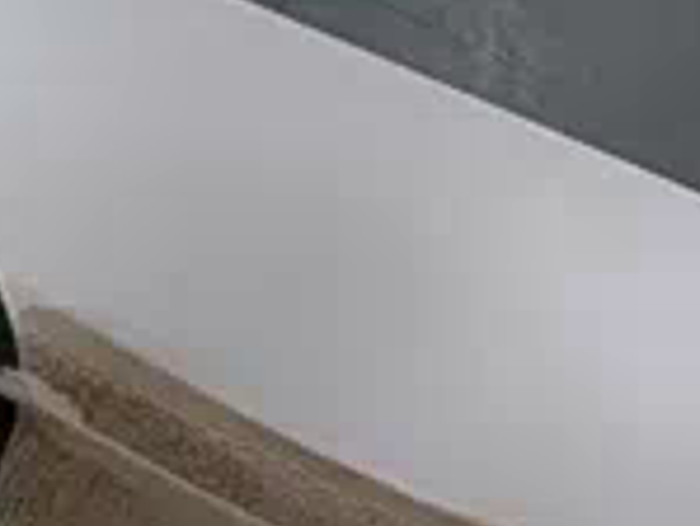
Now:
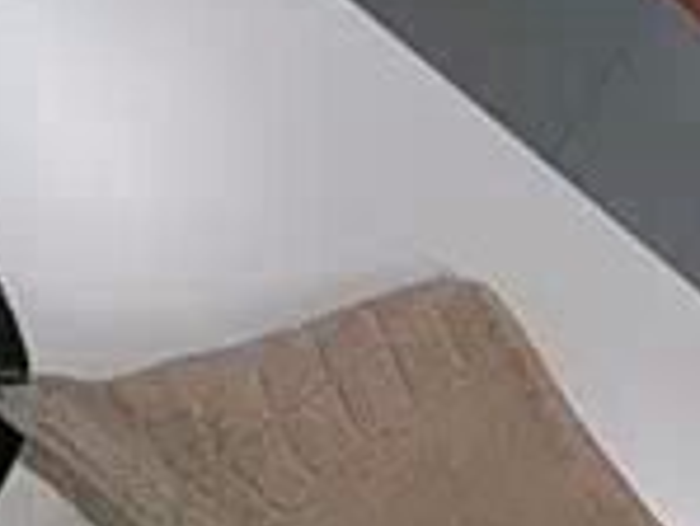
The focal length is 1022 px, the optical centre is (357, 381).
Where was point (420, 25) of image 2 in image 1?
out of view
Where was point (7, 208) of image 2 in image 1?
out of view
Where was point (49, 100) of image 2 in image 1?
out of view
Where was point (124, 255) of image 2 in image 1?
out of view
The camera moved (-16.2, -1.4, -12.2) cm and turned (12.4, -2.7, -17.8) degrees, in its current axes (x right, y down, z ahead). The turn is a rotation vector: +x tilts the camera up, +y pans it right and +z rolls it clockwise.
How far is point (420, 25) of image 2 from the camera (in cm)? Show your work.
Same point in image 1: out of view, so can't triangulate
Depth: about 169.8 cm
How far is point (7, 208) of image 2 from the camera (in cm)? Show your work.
Same point in image 1: out of view, so can't triangulate
Depth: about 37.7 cm
